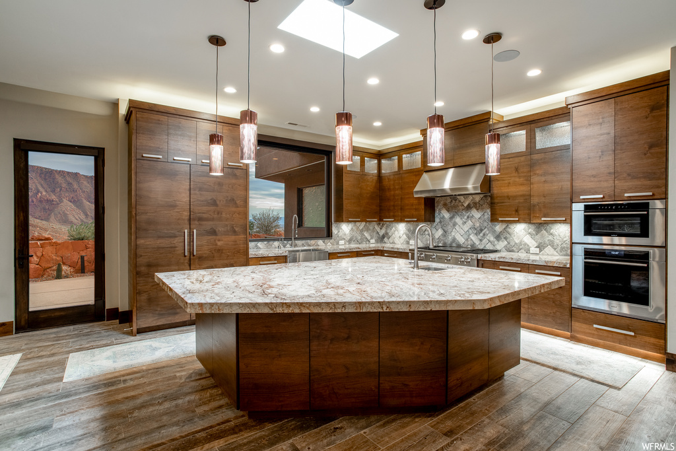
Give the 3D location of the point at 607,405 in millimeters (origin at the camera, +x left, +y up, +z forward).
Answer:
(-1810, -1213, 2314)

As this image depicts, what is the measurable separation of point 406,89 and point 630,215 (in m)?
2.51

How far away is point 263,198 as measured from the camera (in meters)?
5.27

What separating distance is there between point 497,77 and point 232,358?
11.7 ft

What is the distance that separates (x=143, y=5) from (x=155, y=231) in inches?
89.6

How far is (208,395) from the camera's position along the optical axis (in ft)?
7.91

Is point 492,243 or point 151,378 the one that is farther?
point 492,243

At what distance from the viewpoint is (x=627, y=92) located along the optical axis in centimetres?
320

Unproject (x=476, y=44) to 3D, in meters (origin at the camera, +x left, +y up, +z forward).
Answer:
(-1.16, 1.52, 2.88)

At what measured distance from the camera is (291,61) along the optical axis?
321cm

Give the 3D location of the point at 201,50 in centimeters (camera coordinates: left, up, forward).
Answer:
(120, 153, 302)

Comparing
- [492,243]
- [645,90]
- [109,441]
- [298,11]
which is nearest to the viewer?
[109,441]

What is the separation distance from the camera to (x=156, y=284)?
12.6 feet

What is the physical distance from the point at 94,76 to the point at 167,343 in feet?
9.32

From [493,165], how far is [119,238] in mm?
4281

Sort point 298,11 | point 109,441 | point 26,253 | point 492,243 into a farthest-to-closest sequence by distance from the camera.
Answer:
point 492,243 > point 26,253 > point 298,11 > point 109,441

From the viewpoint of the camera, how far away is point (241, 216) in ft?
14.5

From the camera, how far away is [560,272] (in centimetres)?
366

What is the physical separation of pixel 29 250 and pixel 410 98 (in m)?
4.74

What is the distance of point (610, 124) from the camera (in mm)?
3309

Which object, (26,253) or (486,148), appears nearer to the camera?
(486,148)

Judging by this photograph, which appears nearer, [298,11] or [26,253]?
[298,11]

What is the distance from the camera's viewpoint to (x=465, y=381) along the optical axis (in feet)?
7.45
